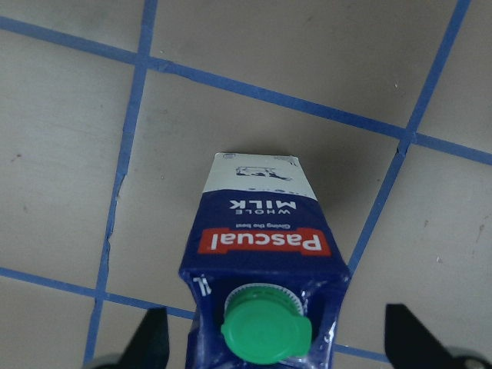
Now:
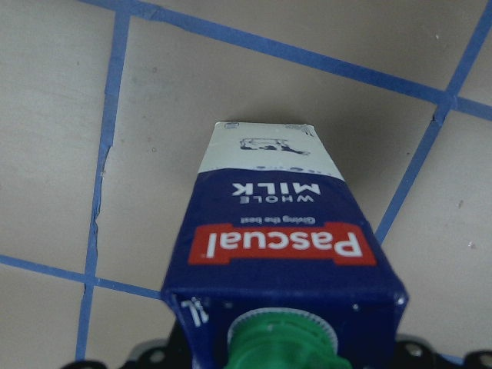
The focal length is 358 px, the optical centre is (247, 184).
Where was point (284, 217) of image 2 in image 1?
[268, 224]
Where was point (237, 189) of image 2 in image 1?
[233, 204]
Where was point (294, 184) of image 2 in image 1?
[277, 202]
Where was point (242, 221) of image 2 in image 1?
[237, 226]
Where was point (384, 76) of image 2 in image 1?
[355, 117]
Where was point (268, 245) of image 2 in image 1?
[255, 242]
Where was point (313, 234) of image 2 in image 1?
[288, 235]
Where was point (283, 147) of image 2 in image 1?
[270, 174]
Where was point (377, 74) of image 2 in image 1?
[349, 115]
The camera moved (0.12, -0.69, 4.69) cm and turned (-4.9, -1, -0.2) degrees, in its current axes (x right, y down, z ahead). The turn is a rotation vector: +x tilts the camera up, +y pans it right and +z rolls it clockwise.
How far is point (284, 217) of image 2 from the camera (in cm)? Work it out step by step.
Same point in image 1: (268, 224)
Lens distortion: small
Without the rotation = (268, 224) rotated by (4.9, 1, 0.2) degrees = (274, 193)
Disparity in y = 193 - 217 = -24 px
Pixels from centre = 193 - 184 = 9 px
Depth = (focal length * move down - pixels from centre * move ahead) / disparity = (358 * (-0.69) - 9 * 4.69) / (-24) = (-247.02 - 42.21) / (-24) = -289.23 / (-24) = 12.1 cm
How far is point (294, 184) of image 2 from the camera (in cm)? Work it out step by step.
Same point in image 1: (277, 202)
Lens distortion: small
Without the rotation = (277, 202) rotated by (4.9, 1, 0.2) degrees = (283, 171)
Disparity in y = 171 - 184 = -13 px
Pixels from centre = 171 - 184 = -13 px
Depth = (focal length * move down - pixels from centre * move ahead) / disparity = (358 * (-0.69) - (-13) * 4.69) / (-13) = (-247.02 - (-60.97)) / (-13) = -186.05 / (-13) = 14.3 cm
